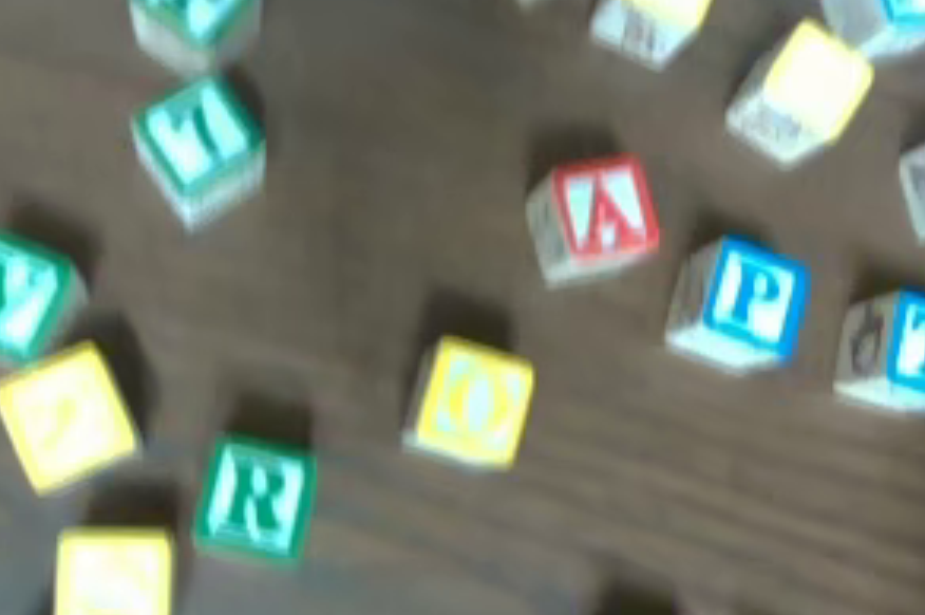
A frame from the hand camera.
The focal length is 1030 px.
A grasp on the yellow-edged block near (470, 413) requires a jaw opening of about three centimetres.
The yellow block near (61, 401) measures three centimetres across.
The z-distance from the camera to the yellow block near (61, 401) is twenty-eight centimetres.
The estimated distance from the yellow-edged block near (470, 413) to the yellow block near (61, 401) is twelve centimetres.
